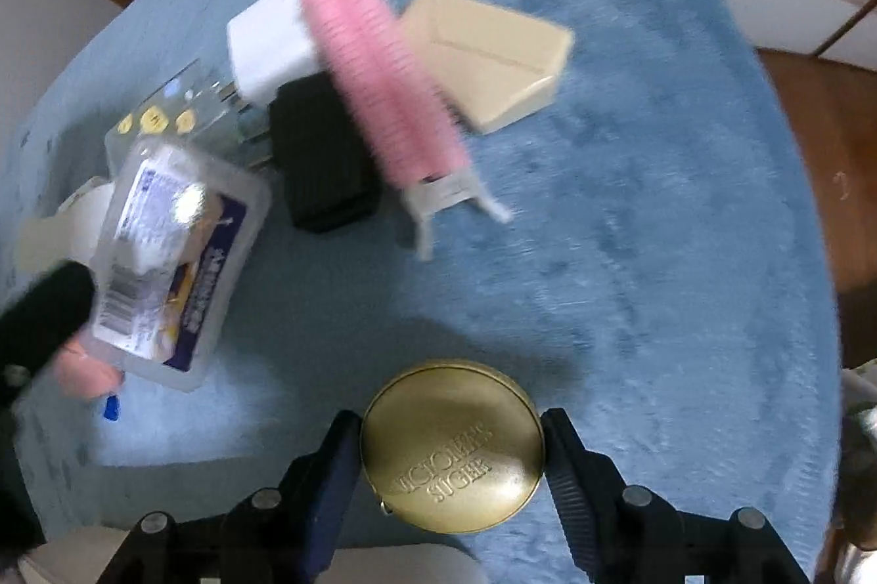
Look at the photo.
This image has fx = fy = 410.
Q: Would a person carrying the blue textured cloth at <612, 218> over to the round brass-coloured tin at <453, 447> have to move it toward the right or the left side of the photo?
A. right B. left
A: B
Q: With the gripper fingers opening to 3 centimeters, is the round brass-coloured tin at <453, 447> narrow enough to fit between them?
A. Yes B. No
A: B
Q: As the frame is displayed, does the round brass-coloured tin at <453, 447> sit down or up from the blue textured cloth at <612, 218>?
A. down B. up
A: A
